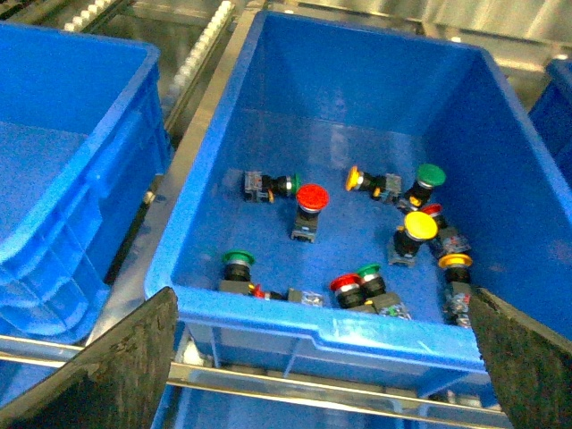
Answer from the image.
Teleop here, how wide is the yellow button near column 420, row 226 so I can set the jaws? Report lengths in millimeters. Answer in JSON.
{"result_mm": 40}
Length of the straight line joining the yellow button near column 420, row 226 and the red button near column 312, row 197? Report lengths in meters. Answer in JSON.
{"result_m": 0.130}
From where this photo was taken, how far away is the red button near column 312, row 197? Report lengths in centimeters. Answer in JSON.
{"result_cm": 42.5}
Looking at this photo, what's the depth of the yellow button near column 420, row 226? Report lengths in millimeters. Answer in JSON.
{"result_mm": 414}
